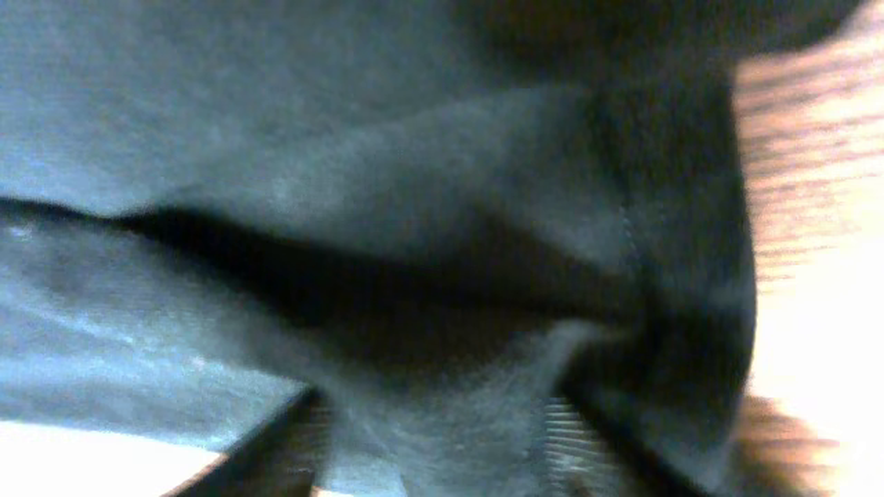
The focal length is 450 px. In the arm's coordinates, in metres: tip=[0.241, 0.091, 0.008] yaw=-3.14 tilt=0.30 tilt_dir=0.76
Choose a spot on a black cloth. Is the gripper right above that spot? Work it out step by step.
Black cloth: pixel (388, 202)
Where the gripper would land: (437, 411)
Gap right in the picture: about -0.012 m
Gap up in the picture: about 0.042 m
Picture right, in the arm's axes = (cos(yaw), sin(yaw)) = (cos(-3.14), sin(-3.14)) = (-1.000, -0.002)
Picture up, in the arm's axes = (-sin(yaw), cos(yaw)) = (0.002, -1.000)
Move = gap right * picture right + gap up * picture up = -0.012 * (-1.000, -0.002) + 0.042 * (0.002, -1.000) = (0.012, -0.042) m
Target = tip + move = (0.241, 0.091) + (0.012, -0.042) = (0.253, 0.049) m
Length of the move = sqrt(0.012^2 + (-0.042)^2) = 0.044 m
Lined up (within 0.02 m)? 0.044 >= 0.02, so no
